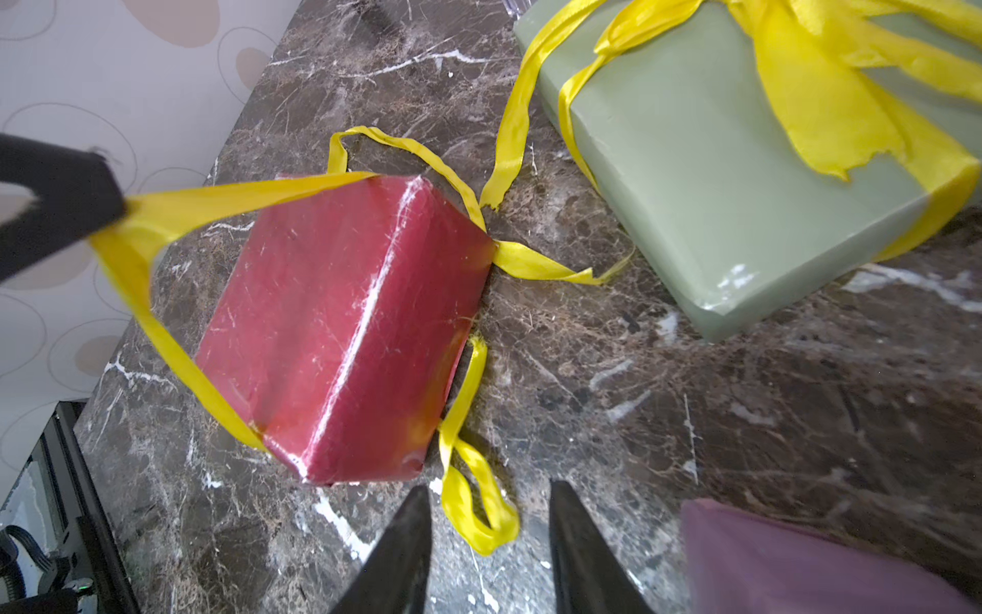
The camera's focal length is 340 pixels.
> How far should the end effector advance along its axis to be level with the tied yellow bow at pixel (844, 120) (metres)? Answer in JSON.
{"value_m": 0.048}
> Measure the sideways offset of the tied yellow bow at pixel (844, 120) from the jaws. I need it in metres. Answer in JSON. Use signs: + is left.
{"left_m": -0.101}
